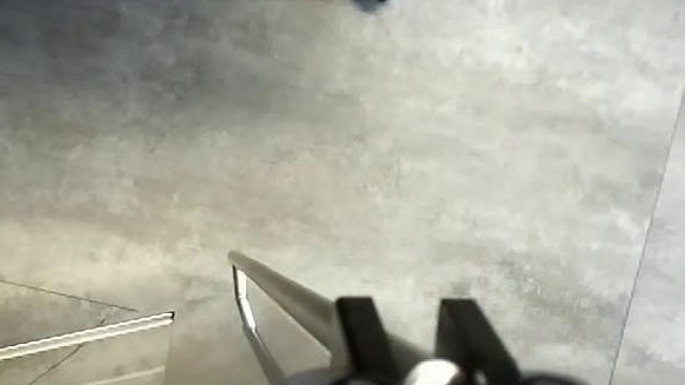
Find the distance between the spot at (602, 281) and the camera. Report lengths in millimetres. No need to be exact.
Answer: 974 mm
Are the camera and the spot at (199, 226) less than 700 mm apart? (yes/no)
Answer: no
What's the depth to the spot at (81, 313) in millimetres? No need to be exact.
Answer: 877 mm
How far away from the viewer does the spot at (279, 224) sit in millimetres? No need to be exact.
Answer: 915 mm
